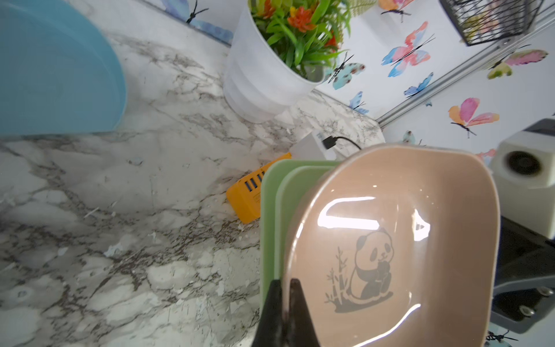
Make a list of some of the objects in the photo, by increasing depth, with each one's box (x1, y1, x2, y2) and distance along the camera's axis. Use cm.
- orange box: [226, 153, 292, 224], 22.5 cm
- potted artificial plant: [223, 0, 375, 123], 23.0 cm

